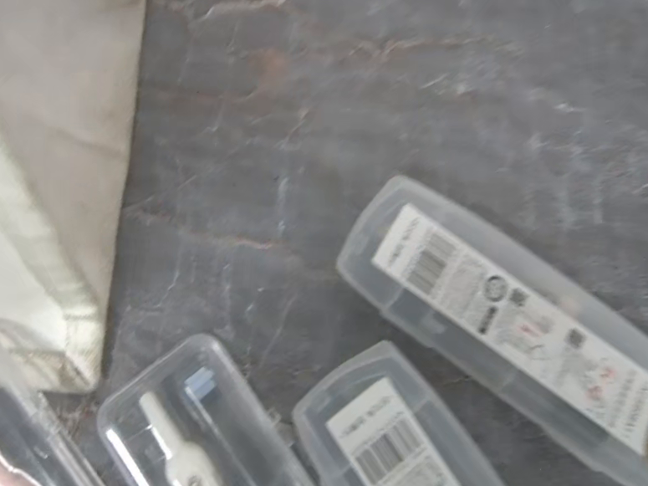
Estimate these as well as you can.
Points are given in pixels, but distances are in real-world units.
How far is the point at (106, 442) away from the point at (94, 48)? 0.130 meters
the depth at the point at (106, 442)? 0.177 meters
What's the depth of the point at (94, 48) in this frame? 0.197 meters
